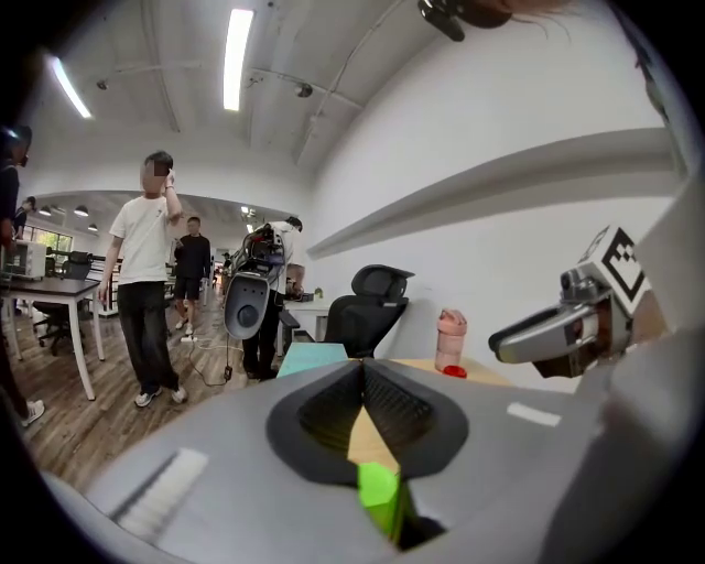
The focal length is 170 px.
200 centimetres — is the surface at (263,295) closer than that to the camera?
yes
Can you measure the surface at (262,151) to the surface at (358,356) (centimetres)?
~351.3 centimetres
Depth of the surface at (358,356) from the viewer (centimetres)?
~84.7 centimetres
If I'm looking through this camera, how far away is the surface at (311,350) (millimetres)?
~460 millimetres
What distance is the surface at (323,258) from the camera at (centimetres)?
~233.8 centimetres
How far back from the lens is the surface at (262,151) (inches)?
~90.8 inches
